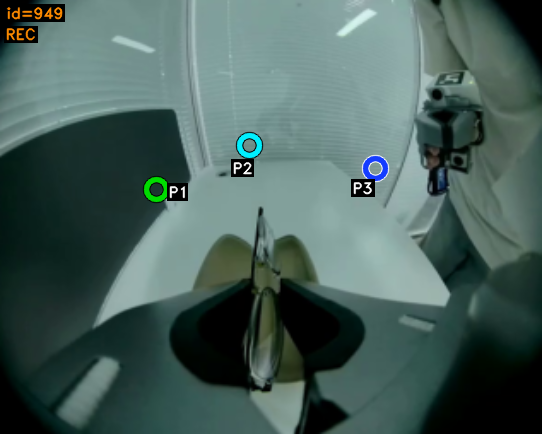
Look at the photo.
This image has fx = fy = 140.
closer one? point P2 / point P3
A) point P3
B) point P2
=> B)
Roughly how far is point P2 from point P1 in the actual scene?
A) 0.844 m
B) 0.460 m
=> B)
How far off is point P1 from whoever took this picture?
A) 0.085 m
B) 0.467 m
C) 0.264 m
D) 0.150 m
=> C)
